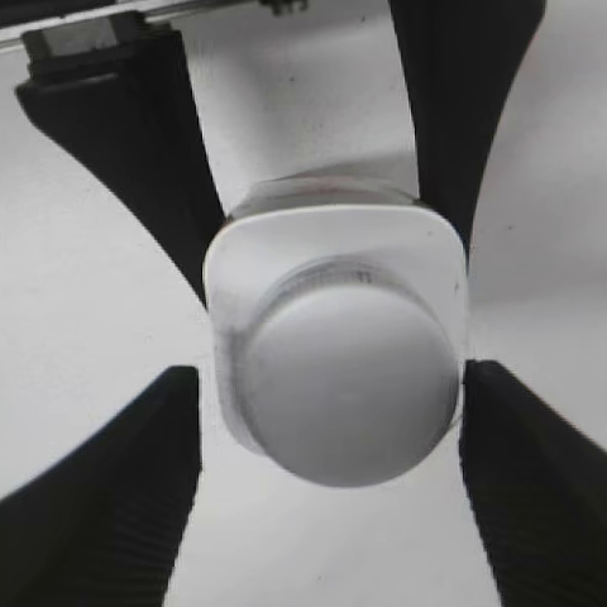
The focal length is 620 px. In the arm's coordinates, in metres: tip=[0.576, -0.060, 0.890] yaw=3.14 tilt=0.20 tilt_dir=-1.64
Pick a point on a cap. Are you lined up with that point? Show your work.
Cap: pixel (349, 392)
Where the gripper would land: (333, 410)
Offset right in the picture: about 0.002 m
Offset up in the picture: about 0.012 m
Picture right, in the arm's axes = (cos(yaw), sin(yaw)) = (cos(3.14), sin(3.14)) = (-1.000, 0.002)
Picture up, in the arm's axes = (-sin(yaw), cos(yaw)) = (-0.002, -1.000)
Move = offset right * picture right + offset up * picture up = 0.002 * (-1.000, 0.002) + 0.012 * (-0.002, -1.000) = (-0.002, -0.012) m
New position = tip + move = (0.576, -0.060) + (-0.002, -0.012) = (0.574, -0.072) m
Distance to move = sqrt((-0.002)^2 + (-0.012)^2) = 0.012 m
Lined up (within 0.02 m)? 0.012 < 0.02, so yes
